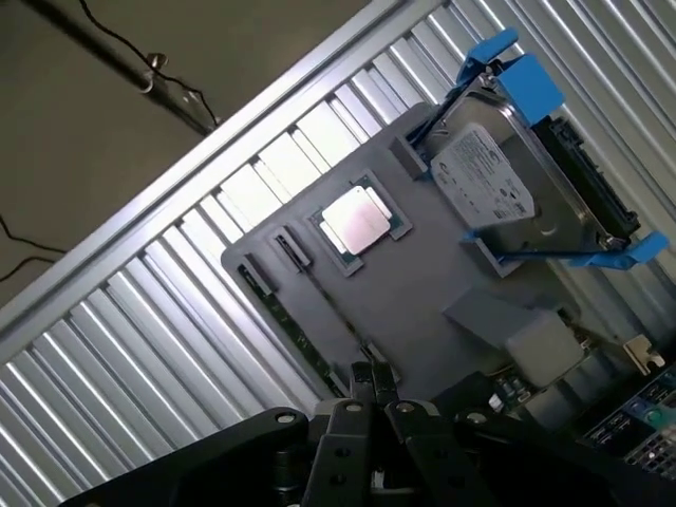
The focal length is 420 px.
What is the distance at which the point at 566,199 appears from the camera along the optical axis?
0.187 m

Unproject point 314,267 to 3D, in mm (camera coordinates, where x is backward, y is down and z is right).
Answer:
(-328, 7, -18)

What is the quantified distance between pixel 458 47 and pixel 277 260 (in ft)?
0.740

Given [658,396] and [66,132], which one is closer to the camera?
[658,396]

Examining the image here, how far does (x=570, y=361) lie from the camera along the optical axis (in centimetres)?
19.3

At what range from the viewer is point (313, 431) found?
0.106 metres

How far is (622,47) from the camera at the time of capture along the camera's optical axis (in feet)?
1.095

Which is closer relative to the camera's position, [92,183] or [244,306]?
[244,306]

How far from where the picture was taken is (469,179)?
0.854 ft

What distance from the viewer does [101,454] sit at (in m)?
0.338

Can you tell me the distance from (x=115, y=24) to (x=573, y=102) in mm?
1271

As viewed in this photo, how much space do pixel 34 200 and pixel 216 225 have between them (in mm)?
1098

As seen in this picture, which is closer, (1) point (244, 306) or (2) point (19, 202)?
(1) point (244, 306)

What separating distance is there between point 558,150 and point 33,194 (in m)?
1.343

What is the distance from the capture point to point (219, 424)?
33.6 cm

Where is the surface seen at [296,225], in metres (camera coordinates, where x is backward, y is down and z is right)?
(-0.327, -0.026, -0.032)

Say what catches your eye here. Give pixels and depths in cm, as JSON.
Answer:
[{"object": "blue-railed silver hard drive", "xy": [498, 189], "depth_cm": 23.7}, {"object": "square silver processor chip", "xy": [357, 222], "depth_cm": 31.4}, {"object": "thin green ram stick", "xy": [288, 331], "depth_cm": 30.7}, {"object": "flat grey plastic tray", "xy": [407, 290], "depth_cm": 32.9}]

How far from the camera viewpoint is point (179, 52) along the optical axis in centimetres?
114.6
